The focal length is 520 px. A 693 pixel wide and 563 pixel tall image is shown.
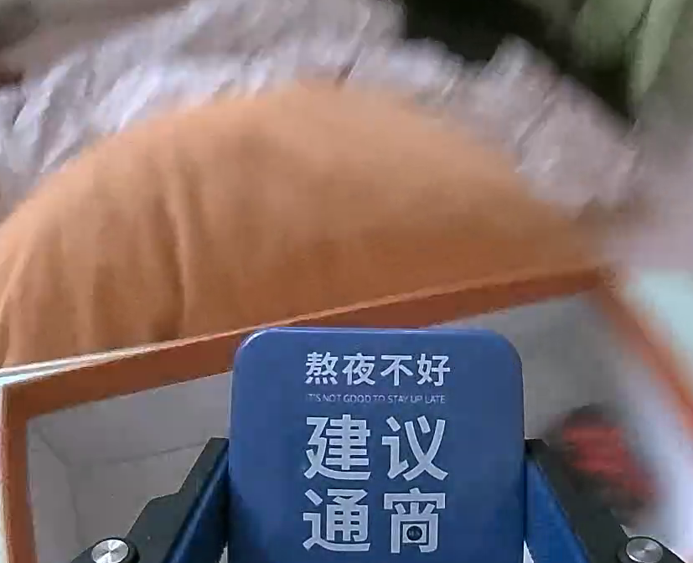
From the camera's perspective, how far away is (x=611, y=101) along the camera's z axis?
0.957 m

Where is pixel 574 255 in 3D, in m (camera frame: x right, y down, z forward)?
(0.158, -0.020, 0.335)

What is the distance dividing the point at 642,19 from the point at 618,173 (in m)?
0.468

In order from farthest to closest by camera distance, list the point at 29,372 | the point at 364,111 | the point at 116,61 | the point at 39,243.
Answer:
the point at 116,61
the point at 364,111
the point at 39,243
the point at 29,372

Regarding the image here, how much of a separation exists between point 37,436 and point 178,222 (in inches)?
5.31

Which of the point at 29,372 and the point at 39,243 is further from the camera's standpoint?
the point at 39,243

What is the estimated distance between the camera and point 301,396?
0.340 feet

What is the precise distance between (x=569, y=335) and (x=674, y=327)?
4.96 inches

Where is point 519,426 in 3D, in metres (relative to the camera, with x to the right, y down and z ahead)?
(0.036, 0.030, 0.101)

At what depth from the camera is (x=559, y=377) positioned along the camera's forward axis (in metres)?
0.248

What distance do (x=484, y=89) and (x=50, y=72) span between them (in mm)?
726

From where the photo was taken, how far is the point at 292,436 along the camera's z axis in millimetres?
101

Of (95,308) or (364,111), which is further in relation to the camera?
(364,111)

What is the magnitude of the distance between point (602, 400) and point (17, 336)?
0.295 metres

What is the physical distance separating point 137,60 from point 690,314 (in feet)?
2.586

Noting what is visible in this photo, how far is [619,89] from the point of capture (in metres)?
0.977

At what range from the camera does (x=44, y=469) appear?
15.1cm

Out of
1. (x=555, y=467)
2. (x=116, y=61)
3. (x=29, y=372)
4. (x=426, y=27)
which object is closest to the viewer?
(x=555, y=467)

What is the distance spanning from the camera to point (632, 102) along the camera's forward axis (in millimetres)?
962

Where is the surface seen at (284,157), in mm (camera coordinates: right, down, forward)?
(-35, -71, 286)

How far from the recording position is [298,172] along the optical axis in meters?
0.281

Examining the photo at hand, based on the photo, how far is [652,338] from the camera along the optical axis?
0.658ft

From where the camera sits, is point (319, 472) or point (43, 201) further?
point (43, 201)
